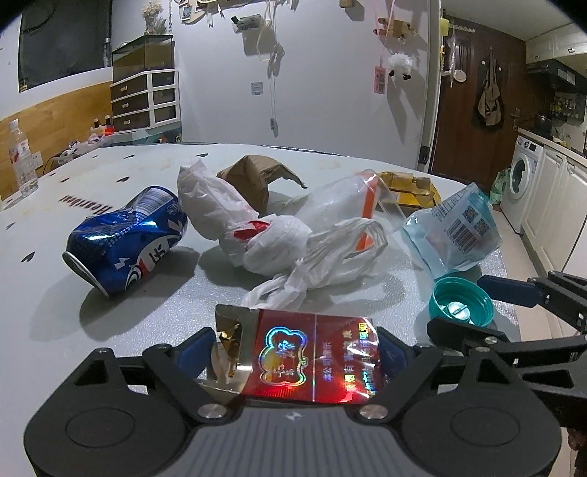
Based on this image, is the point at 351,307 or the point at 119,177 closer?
the point at 351,307

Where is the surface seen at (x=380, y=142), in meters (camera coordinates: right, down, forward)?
(0.325, -0.463, 0.900)

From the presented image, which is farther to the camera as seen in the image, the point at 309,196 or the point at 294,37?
the point at 294,37

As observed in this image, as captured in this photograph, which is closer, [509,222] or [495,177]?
[509,222]

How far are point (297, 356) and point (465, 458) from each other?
0.281ft

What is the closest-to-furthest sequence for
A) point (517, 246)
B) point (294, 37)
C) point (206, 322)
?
point (206, 322) → point (294, 37) → point (517, 246)

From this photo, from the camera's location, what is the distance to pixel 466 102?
2.004 metres

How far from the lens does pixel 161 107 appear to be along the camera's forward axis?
41.16 inches

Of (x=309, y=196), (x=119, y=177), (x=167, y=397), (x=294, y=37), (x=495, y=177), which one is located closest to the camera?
(x=167, y=397)

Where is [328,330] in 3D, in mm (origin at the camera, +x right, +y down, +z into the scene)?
(17, 29, 125)

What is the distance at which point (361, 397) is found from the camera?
0.343ft

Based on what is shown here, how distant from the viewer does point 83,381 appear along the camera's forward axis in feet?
0.222

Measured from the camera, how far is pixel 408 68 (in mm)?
648

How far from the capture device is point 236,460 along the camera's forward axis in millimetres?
44

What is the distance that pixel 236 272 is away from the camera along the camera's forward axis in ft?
0.711

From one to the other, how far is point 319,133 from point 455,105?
7.301 feet

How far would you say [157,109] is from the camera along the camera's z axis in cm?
102.3

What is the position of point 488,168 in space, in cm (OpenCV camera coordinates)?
(212.3, -109.0, 227.4)

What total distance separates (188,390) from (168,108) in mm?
1436

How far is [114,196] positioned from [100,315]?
0.290 m

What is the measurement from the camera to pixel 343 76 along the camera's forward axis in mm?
803

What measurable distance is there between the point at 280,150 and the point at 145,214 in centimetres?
38.9
